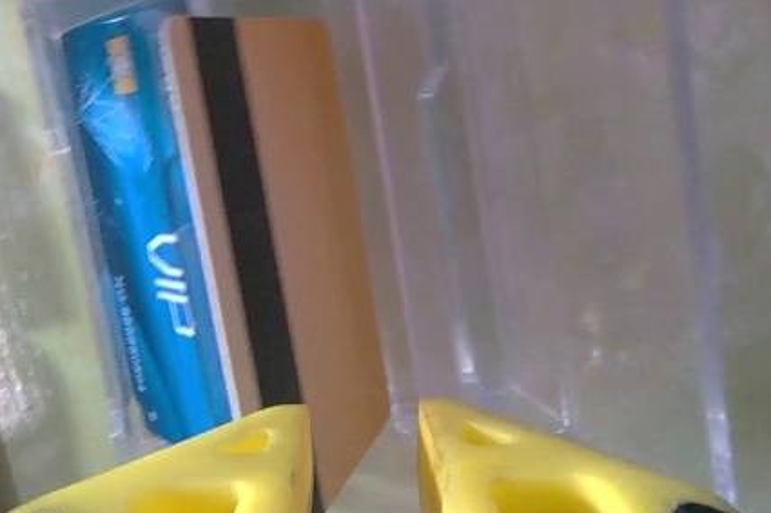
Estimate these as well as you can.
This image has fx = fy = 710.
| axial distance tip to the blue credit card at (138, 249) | 0.055 m |
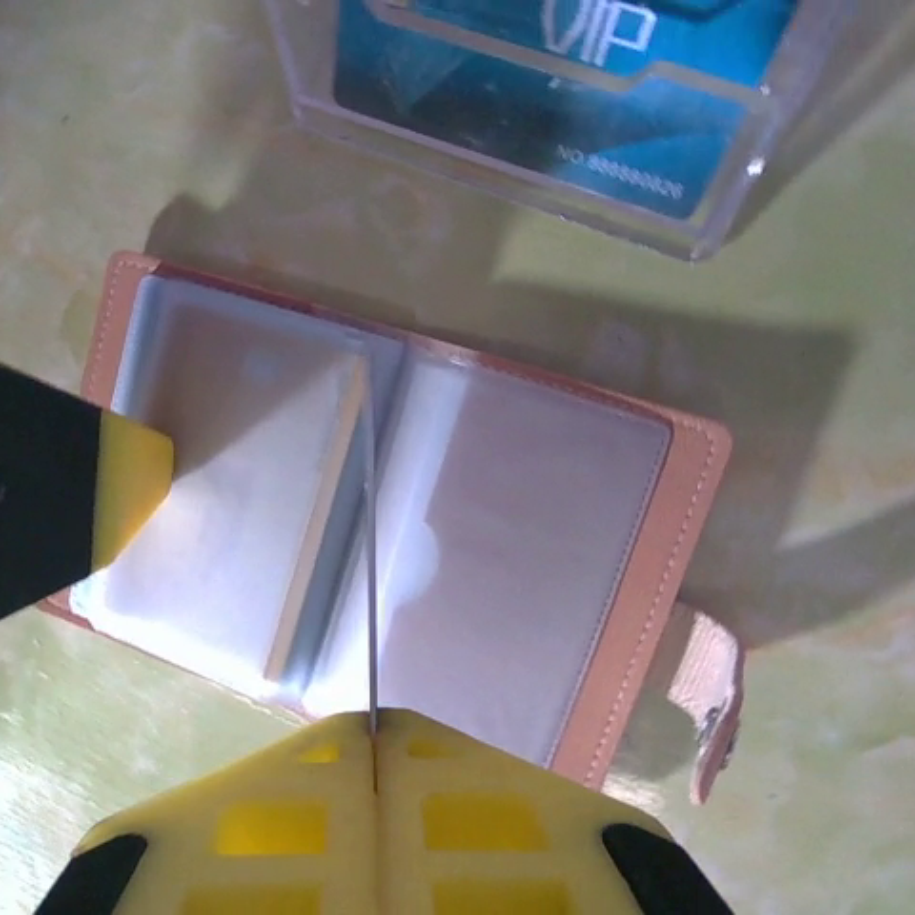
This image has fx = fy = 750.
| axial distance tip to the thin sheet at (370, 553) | 0.083 m |
